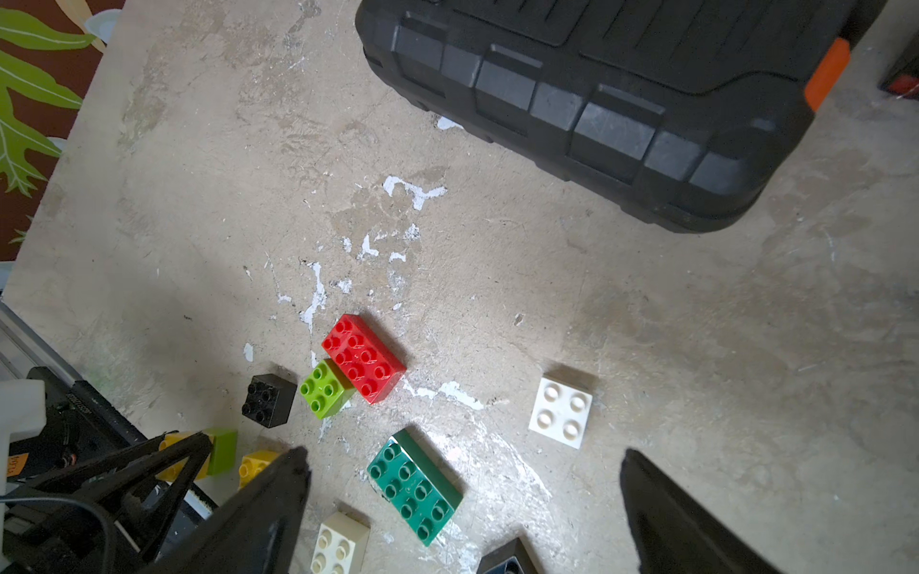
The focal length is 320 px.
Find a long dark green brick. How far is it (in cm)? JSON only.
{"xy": [415, 489], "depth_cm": 21.9}
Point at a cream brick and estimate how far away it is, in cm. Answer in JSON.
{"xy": [340, 544], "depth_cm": 23.3}
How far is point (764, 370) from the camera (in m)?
0.191
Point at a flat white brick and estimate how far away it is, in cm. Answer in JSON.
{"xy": [561, 417], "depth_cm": 20.1}
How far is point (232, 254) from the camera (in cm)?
33.0
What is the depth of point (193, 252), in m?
0.348
